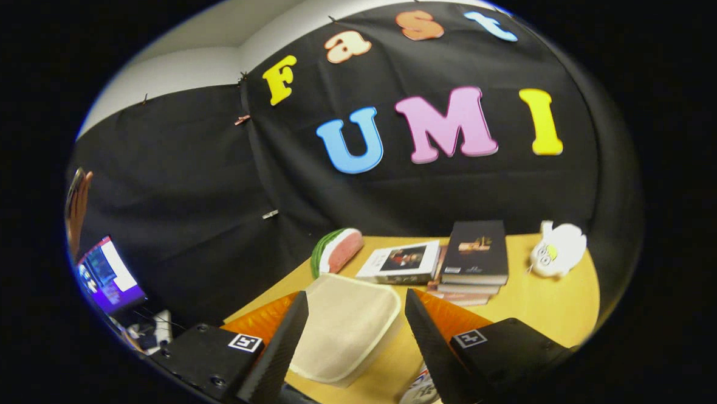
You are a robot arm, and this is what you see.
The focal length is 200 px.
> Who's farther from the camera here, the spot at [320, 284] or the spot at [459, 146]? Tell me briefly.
The spot at [459, 146], by depth.
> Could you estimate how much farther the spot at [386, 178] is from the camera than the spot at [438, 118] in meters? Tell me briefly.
Close to 0.203m.
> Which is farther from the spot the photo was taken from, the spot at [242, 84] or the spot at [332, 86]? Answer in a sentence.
The spot at [242, 84] is further.
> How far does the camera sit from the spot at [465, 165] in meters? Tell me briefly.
Roughly 0.691m.
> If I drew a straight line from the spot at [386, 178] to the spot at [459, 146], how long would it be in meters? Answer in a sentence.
I get 0.352m.
